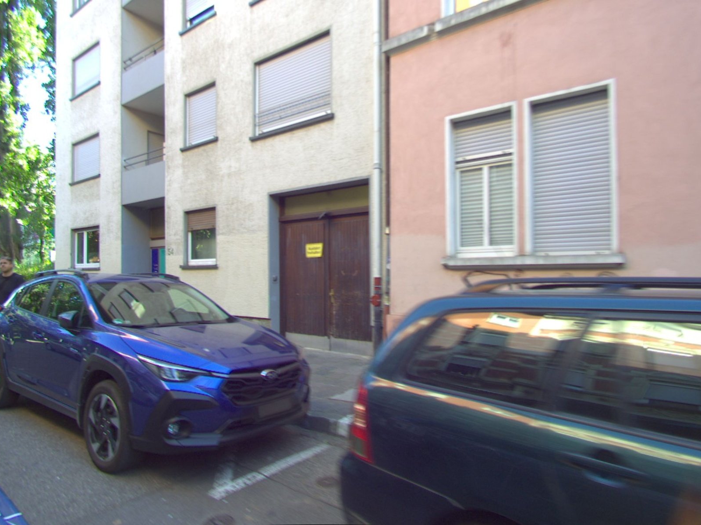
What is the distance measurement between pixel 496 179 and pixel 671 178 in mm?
1905

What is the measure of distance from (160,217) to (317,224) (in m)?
6.51

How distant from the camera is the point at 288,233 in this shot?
8.64m

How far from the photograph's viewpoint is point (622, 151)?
16.5 ft

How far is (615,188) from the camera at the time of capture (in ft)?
17.2

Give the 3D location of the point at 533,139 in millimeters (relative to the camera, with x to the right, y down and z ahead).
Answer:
(2297, -1504, 5657)

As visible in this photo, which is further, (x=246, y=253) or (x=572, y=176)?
(x=246, y=253)

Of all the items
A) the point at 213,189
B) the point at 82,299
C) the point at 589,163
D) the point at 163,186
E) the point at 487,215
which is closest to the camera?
the point at 82,299

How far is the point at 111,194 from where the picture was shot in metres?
12.2

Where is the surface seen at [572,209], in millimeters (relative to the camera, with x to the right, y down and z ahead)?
(2670, -620, 5455)

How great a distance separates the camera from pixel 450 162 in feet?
20.2

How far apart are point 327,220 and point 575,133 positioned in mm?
4185

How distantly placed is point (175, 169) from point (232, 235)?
268cm

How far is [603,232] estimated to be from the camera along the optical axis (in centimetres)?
530

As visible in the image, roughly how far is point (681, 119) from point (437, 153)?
268 cm

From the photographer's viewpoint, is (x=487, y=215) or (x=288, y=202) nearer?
(x=487, y=215)

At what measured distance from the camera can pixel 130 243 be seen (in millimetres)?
12150

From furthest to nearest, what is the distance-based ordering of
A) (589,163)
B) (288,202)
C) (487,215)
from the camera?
(288,202) > (487,215) > (589,163)

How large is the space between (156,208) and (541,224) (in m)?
10.7

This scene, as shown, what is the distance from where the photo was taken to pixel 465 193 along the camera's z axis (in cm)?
632

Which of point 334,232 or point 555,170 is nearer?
point 555,170

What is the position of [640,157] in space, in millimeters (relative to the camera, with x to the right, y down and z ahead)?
(3134, -1107, 4948)

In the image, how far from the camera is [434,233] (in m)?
6.31
